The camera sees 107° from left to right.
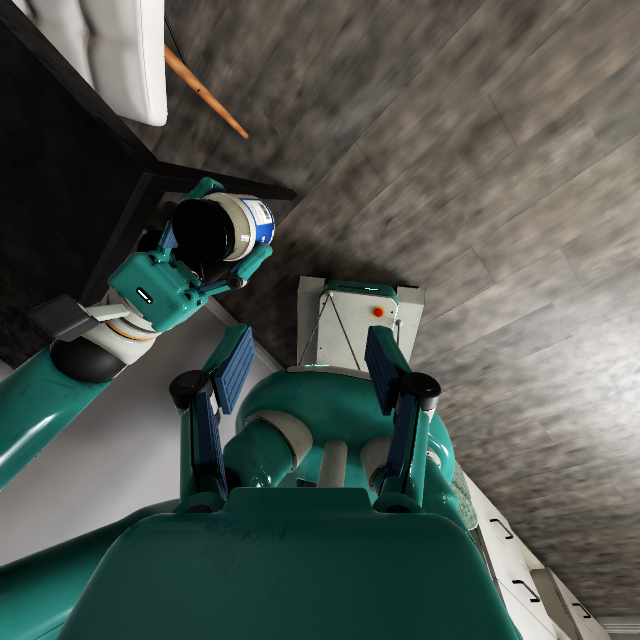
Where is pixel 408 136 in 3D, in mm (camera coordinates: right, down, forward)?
(306, -635, 820)

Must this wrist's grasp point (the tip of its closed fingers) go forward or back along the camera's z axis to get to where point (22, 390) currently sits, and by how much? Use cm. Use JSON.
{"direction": "forward", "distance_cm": 8.8}

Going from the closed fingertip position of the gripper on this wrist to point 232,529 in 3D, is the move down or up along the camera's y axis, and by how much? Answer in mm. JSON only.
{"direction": "down", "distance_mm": 21}

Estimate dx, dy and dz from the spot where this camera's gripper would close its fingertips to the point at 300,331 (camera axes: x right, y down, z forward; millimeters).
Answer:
(-82, 34, 928)

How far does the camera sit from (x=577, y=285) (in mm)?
908

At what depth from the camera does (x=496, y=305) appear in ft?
3.270

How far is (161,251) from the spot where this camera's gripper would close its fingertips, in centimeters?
20.5

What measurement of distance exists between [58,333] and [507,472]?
6.411 feet

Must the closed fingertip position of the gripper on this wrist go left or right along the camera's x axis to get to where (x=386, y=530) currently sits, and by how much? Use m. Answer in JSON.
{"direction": "right", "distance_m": 0.018}

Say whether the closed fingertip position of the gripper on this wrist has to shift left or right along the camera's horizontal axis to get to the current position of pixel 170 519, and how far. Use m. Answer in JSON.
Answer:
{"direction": "left", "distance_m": 0.023}

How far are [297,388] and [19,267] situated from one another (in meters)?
0.562

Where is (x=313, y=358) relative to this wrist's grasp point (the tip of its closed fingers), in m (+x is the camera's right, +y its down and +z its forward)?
(-0.025, 0.163, 0.977)

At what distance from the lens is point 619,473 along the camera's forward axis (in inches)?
48.18

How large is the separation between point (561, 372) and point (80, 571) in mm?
1565

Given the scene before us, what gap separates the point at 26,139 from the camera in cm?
32.8

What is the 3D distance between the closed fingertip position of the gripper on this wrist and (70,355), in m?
0.280

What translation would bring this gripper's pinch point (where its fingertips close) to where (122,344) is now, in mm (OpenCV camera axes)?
(-202, 8, 114)

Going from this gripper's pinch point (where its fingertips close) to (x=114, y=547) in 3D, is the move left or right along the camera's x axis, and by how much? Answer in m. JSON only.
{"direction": "left", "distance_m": 0.031}

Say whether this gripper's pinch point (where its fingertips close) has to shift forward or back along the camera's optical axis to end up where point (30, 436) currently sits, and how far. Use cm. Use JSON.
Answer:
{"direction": "forward", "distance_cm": 8.6}

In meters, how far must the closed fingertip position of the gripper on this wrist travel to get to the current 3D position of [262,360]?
1.215
